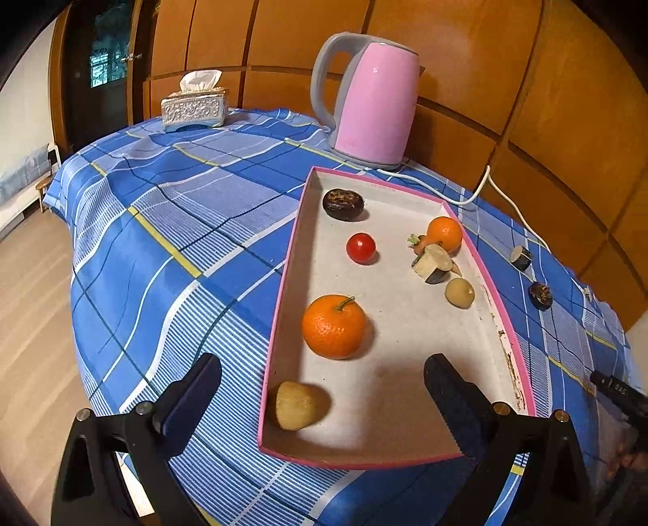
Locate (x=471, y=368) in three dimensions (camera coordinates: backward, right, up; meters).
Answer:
(-0.160, 0.116, -0.067)

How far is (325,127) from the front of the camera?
0.51 m

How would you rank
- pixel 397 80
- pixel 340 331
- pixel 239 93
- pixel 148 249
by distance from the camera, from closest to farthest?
pixel 340 331, pixel 148 249, pixel 397 80, pixel 239 93

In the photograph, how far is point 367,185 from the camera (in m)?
0.29

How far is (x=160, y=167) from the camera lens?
0.952 feet

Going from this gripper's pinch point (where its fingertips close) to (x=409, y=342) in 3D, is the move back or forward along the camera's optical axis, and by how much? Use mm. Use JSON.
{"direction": "forward", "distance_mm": 38}

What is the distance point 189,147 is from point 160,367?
39.8 cm

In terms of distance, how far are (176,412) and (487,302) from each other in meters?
0.24

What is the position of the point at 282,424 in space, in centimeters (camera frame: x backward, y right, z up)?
(-10.2, -1.8, -6.7)

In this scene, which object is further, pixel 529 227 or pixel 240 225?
pixel 529 227

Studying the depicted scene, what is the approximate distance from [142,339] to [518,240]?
1.929ft

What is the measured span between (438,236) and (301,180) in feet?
0.62

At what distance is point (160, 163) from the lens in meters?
0.30

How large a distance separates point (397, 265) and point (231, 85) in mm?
808

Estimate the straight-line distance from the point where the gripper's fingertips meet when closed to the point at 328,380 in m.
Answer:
0.03

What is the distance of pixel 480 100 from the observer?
33.1 cm

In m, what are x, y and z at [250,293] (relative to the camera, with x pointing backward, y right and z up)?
(-0.172, -0.050, -0.008)

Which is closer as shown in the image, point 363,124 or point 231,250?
point 231,250

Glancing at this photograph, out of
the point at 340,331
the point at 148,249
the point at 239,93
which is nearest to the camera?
the point at 340,331

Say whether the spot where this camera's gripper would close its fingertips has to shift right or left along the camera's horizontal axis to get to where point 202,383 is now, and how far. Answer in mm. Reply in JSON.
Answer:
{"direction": "left", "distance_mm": 46}

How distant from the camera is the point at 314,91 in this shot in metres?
0.31

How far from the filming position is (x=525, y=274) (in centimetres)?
29.8

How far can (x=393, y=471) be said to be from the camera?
121 millimetres

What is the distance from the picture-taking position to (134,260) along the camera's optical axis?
18.2 centimetres

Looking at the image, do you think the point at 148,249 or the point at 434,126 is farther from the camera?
the point at 434,126

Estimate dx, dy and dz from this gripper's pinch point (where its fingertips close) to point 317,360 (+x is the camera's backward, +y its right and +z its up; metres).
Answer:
(-0.017, -0.002, -0.013)

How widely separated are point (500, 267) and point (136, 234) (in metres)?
0.44
